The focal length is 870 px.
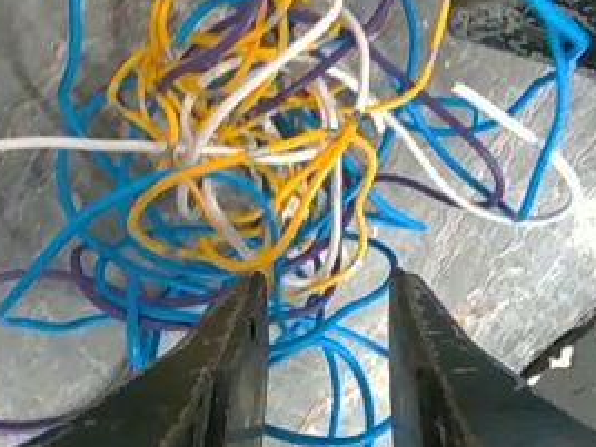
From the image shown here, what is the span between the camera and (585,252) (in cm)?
23.8

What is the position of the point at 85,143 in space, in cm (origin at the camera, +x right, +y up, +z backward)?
(-3.9, 1.5, -16.3)

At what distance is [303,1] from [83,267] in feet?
0.232

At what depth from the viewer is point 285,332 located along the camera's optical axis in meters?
0.193

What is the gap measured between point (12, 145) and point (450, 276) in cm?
11.2

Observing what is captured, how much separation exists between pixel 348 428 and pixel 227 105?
10.0cm

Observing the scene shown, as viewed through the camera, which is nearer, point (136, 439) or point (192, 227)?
point (136, 439)

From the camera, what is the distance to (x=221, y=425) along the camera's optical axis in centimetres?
9.2

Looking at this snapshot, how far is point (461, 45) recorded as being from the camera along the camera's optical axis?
206 mm

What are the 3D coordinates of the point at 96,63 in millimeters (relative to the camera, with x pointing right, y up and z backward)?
(-40, 32, -174)

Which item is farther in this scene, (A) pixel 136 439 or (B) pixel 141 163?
(B) pixel 141 163

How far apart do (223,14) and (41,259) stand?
0.061 metres

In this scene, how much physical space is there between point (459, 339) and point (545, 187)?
0.122 metres

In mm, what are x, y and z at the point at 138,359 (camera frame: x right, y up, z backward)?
(-32, -28, -182)

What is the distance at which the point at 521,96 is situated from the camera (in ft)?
0.712

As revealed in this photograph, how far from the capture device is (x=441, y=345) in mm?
112

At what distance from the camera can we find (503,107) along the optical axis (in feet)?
0.708

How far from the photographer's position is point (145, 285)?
17.8cm

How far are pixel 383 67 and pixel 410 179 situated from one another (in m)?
0.030

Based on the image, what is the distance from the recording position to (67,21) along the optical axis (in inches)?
6.68
